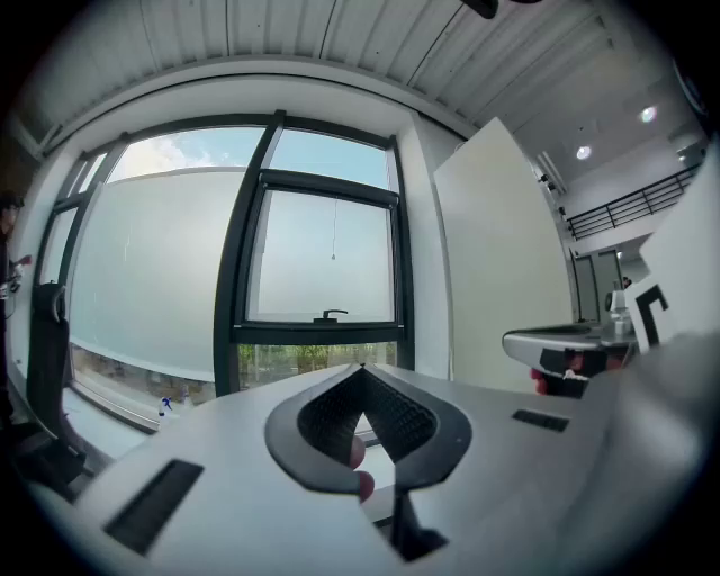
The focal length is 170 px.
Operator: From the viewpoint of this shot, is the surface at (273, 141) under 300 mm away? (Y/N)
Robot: N
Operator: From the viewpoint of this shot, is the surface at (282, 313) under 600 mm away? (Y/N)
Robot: N
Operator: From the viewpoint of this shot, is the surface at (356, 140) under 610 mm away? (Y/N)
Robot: N
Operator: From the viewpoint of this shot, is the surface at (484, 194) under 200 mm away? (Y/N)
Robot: N
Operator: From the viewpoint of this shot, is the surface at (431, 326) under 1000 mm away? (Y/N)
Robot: Y
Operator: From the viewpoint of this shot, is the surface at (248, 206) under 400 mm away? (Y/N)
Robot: N
